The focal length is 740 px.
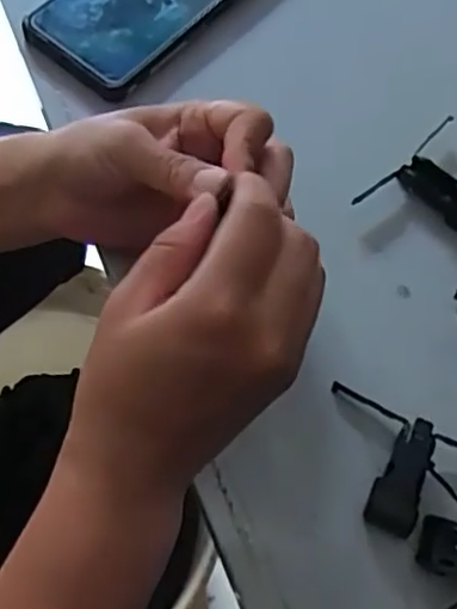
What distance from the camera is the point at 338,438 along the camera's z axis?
35.3 centimetres

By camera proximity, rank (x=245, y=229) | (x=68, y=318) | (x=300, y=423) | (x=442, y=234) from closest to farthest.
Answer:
(x=245, y=229), (x=300, y=423), (x=442, y=234), (x=68, y=318)

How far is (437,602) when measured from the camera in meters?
0.33

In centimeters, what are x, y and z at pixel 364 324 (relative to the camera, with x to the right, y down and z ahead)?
(6.7, 0.9, 37.3)

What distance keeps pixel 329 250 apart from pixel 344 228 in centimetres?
1.4

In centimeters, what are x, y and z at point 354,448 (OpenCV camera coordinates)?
(5.7, 6.4, 35.0)

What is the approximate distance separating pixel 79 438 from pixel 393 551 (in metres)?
0.15

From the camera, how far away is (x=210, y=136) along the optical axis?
333 mm

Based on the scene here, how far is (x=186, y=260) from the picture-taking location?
11.00 inches

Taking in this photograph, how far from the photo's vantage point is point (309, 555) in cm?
33.5

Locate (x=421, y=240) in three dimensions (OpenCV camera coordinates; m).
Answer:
(0.102, -0.035, 0.397)

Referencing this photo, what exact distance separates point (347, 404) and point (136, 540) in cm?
12.7

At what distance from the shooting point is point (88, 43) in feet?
1.35

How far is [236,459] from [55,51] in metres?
0.25

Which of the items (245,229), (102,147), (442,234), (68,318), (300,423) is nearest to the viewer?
(245,229)

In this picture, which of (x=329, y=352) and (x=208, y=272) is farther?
(x=329, y=352)

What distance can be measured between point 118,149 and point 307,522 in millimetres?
182

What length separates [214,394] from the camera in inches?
10.42

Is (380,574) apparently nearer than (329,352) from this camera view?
Yes

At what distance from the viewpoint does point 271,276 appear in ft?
0.87

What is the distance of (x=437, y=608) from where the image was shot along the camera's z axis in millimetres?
325

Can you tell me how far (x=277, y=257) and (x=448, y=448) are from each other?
0.472 ft

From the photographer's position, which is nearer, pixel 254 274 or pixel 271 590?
pixel 254 274
